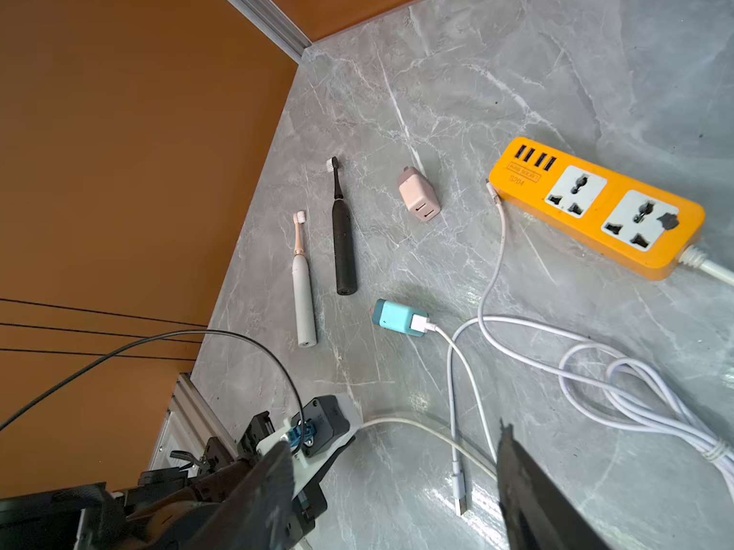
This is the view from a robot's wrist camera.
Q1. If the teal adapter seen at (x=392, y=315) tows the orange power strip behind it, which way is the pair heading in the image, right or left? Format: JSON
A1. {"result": "left"}

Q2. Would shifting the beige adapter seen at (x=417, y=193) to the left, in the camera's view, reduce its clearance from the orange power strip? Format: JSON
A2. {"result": "no"}

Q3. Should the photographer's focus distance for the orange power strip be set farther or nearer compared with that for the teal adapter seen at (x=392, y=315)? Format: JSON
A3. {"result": "nearer"}

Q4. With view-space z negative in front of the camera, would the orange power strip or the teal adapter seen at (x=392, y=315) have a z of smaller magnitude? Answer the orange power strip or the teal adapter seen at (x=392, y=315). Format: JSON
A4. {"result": "the orange power strip"}

